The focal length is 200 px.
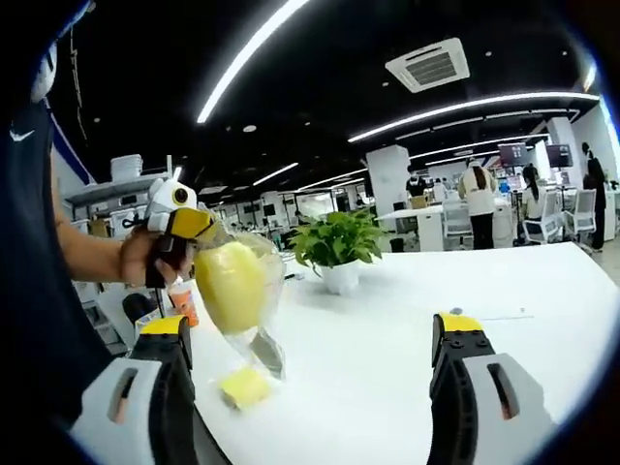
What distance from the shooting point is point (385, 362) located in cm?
34.9

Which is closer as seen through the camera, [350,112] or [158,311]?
[158,311]

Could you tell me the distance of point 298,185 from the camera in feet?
19.662

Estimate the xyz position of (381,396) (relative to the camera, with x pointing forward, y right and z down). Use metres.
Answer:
(0.258, 0.126, 0.304)

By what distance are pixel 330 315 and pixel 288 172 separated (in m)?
5.471

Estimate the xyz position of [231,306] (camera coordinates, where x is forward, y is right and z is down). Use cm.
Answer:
(12.3, -5.4, 5.3)

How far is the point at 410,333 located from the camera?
42.1cm

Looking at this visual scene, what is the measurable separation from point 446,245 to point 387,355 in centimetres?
299.6

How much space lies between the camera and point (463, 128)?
3884 millimetres

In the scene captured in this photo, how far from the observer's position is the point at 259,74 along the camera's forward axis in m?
1.819

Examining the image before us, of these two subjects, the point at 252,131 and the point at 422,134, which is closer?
the point at 252,131

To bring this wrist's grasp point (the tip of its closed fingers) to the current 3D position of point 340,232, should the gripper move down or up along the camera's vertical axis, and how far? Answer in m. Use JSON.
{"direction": "up", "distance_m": 0.040}

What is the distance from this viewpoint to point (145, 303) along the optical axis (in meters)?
0.973

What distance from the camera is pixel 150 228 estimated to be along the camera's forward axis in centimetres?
17.5

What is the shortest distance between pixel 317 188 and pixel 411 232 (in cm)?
331.7

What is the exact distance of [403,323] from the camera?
18.63 inches

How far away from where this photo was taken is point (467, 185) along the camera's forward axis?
1.977 metres

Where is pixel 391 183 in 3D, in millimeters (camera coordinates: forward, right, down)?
(5462, 2318, -1296)

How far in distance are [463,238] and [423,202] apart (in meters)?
1.297

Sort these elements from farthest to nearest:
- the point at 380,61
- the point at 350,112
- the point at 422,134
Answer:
the point at 422,134
the point at 350,112
the point at 380,61

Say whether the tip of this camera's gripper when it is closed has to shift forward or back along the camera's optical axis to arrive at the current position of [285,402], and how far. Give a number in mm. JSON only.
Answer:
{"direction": "forward", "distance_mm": 157}

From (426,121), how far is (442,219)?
264.0cm

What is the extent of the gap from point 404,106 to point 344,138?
165.4 cm

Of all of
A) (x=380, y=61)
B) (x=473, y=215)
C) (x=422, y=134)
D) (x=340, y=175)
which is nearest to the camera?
(x=380, y=61)

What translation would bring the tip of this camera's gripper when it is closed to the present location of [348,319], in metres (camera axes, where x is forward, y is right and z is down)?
(0.446, 0.102, 0.222)

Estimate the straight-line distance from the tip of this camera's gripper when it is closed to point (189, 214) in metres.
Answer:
0.146

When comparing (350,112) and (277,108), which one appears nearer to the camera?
(277,108)
